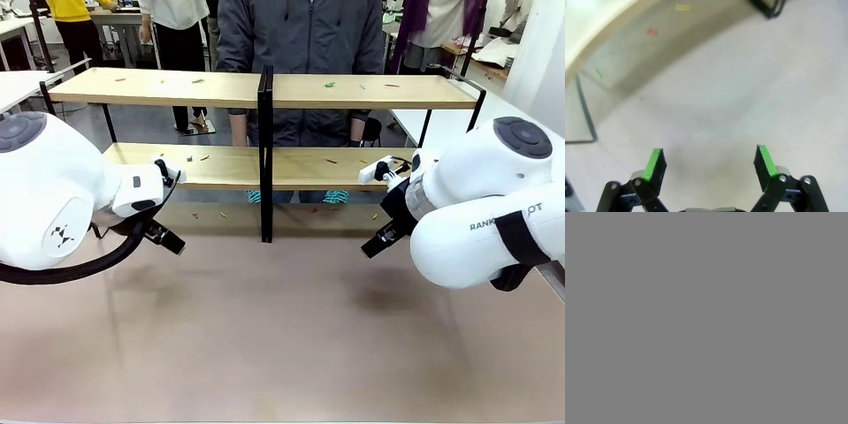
1. What distance is the red scrap at (651,30) from the camera at? A rough figure will do. Tell me briefly.
In camera coordinates, the red scrap at (651,30) has a depth of 27 cm.
2. What distance is the green scrap at (597,73) from the camera at? A rough figure will do. Tell me briefly.
In camera coordinates, the green scrap at (597,73) has a depth of 28 cm.
3. What distance is the yellow scrap at (683,7) from the camera at? A rough figure will do. Tell me briefly.
In camera coordinates, the yellow scrap at (683,7) has a depth of 26 cm.
4. What distance is point (671,83) from the camera at? A rough figure will do. Tell me briefly.
In camera coordinates, point (671,83) has a depth of 25 cm.
